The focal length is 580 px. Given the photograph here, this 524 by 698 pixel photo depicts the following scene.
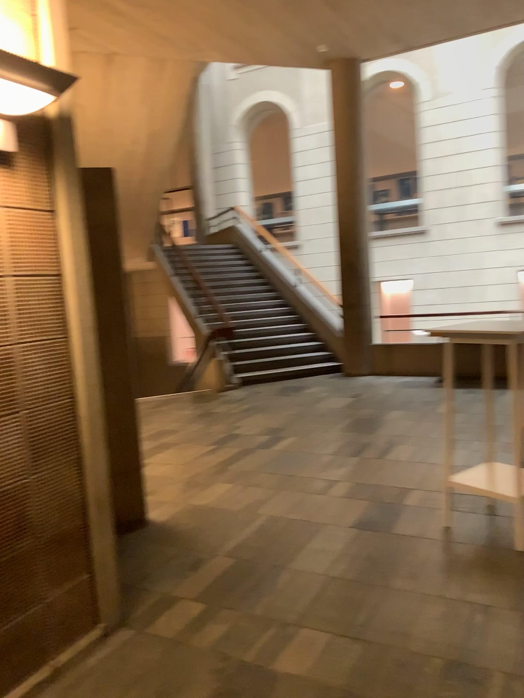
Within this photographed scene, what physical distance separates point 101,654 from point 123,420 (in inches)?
60.3

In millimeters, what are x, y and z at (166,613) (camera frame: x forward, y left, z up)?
(2662, 443, -1225)

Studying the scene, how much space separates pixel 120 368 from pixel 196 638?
5.67 feet

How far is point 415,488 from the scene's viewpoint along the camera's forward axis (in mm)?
4035

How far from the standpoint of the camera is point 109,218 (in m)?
3.56

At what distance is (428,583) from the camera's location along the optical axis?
2781mm

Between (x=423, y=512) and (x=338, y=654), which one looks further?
(x=423, y=512)

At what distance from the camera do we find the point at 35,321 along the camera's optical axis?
2.24m

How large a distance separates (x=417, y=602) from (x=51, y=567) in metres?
1.59

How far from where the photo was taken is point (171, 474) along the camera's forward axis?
185 inches

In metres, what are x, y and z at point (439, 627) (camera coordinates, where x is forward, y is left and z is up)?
(2.43, -0.74, -1.18)

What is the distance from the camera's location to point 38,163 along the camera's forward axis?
226cm

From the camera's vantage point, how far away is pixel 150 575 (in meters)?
3.03

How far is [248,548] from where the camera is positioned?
10.8 ft

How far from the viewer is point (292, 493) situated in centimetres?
410

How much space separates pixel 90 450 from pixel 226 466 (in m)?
2.48

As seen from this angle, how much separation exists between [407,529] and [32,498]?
2.14 m

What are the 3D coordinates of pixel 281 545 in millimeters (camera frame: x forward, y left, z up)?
(3295, -102, -1128)

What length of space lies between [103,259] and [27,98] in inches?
60.8
